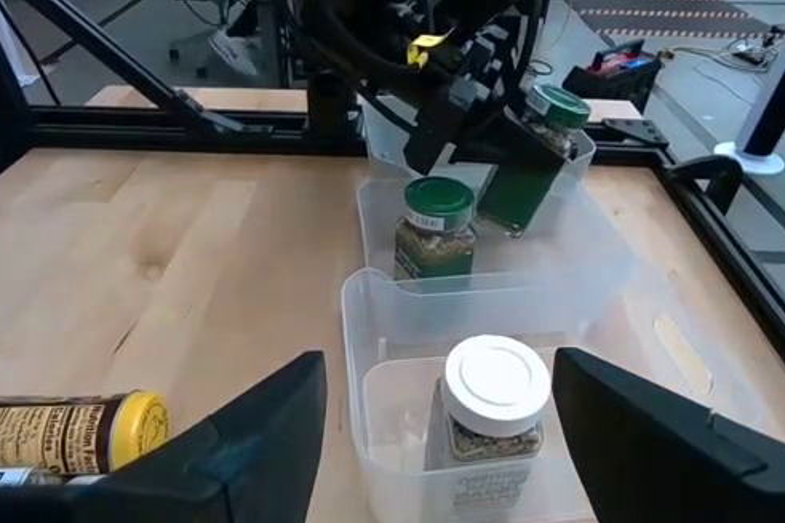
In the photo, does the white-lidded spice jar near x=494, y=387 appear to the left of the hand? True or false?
false
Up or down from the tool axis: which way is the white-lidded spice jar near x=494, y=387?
Down.
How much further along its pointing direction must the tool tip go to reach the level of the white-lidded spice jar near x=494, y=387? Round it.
About 9 cm.
